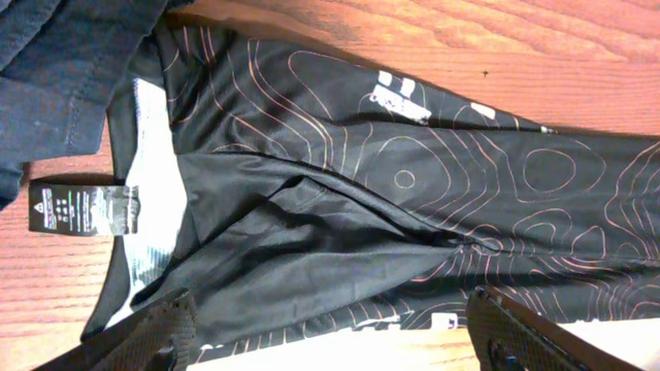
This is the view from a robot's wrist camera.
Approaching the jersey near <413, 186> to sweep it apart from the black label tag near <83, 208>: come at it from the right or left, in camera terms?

left

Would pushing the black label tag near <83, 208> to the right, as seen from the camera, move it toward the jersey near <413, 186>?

yes

